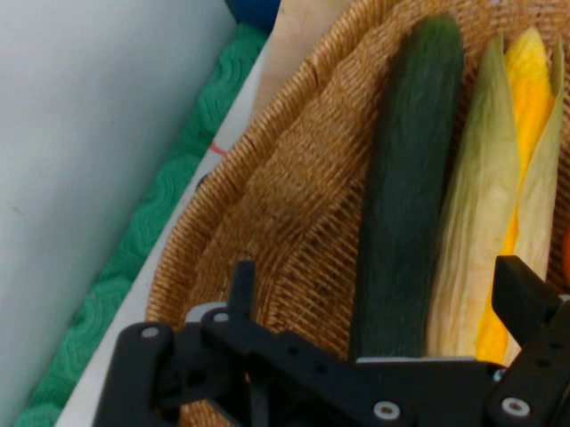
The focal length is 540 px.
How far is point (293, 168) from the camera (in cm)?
29.8
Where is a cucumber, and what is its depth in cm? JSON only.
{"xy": [420, 97], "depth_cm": 27.1}
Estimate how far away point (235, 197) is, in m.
0.274
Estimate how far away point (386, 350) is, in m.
0.245
